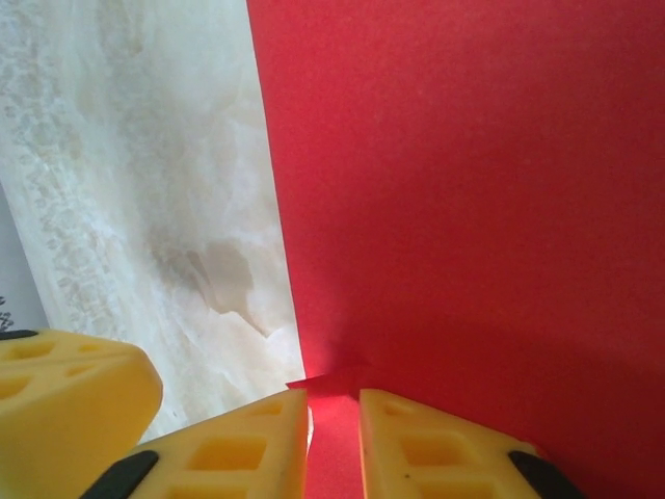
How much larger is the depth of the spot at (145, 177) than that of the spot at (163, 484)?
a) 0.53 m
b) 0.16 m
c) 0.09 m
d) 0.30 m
c
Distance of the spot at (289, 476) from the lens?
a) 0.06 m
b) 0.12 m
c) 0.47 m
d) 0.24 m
a
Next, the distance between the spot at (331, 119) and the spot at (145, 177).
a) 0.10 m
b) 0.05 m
a
